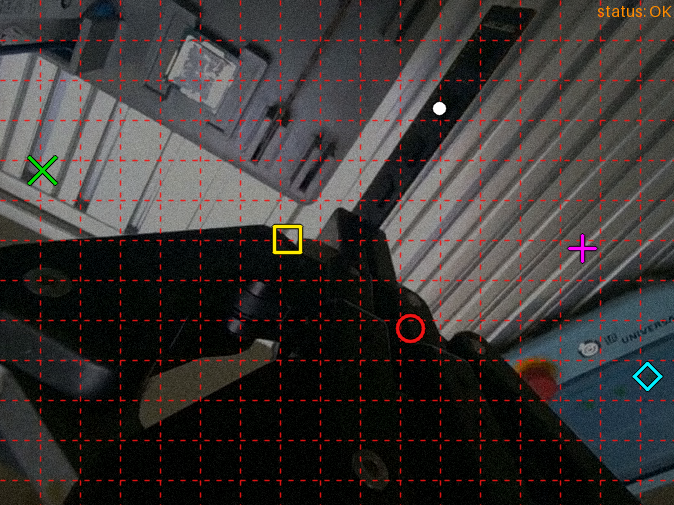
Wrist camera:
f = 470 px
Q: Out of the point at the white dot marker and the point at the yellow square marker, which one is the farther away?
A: The point at the white dot marker is further away.
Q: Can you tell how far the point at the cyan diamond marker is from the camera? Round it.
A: About 0.39 metres.
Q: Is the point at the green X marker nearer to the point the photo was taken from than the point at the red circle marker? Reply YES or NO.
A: NO
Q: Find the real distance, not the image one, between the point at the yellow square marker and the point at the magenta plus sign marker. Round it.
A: approx 0.32 metres
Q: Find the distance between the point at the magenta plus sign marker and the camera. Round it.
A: It's about 0.36 metres away.
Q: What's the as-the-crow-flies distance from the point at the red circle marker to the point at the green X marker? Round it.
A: Around 0.33 metres.
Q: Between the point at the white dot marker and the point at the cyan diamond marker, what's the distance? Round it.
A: roughly 0.36 metres
